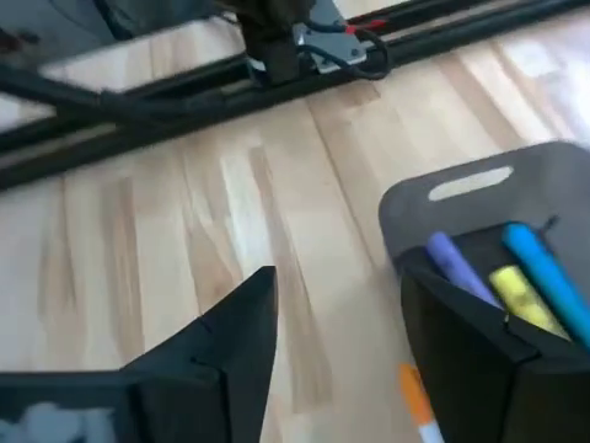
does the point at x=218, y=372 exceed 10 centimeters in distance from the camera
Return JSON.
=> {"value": false}
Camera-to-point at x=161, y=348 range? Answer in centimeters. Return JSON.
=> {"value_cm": 6.6}
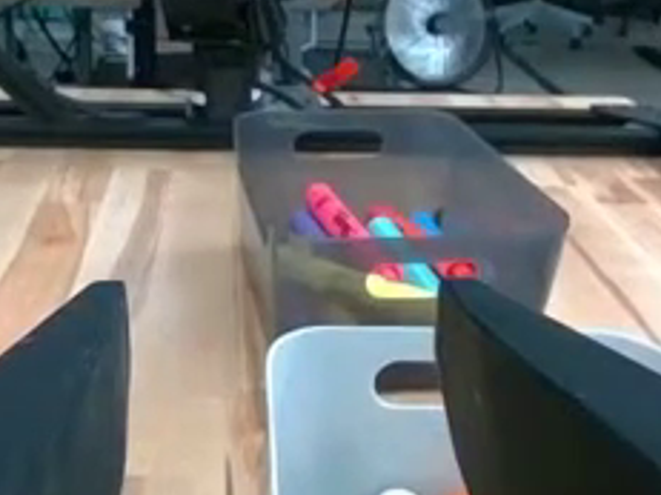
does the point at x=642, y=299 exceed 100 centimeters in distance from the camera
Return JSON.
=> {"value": false}
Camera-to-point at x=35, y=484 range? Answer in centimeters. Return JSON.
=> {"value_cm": 6.8}
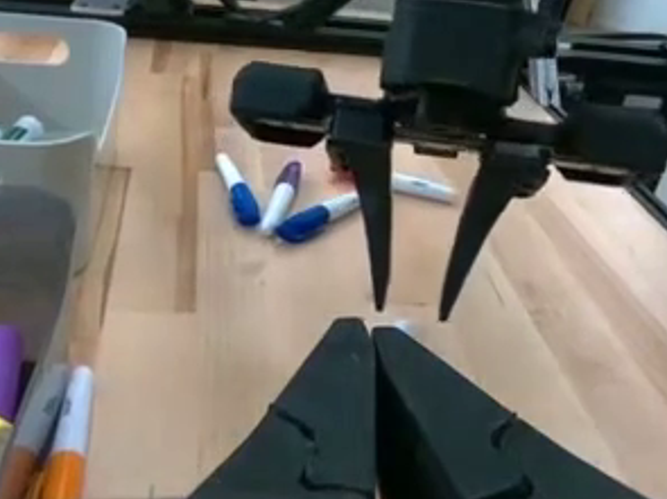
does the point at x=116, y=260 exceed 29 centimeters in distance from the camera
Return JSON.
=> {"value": true}
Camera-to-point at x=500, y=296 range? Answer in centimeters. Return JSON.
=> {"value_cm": 44.6}
